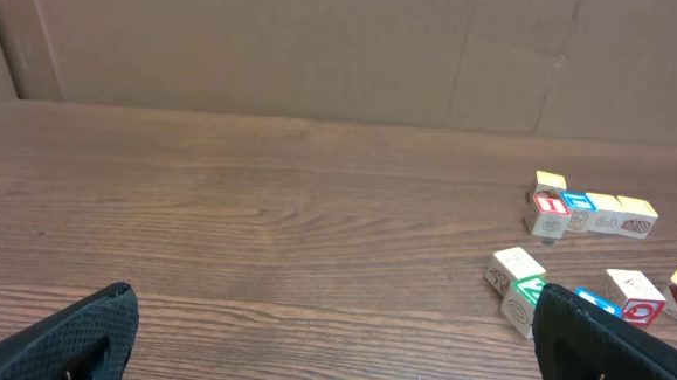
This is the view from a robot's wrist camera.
Prompt: If a scanner moves across this frame left to right, which of the whitish block at (x=641, y=216) or the cube at (x=513, y=264) gets scanned earlier?
Response: the cube

Prompt: In a left-right mirrored copy of the photo, which side of the whitish block at (x=641, y=216) is the cube at (x=513, y=264) on, right or left?
Response: right

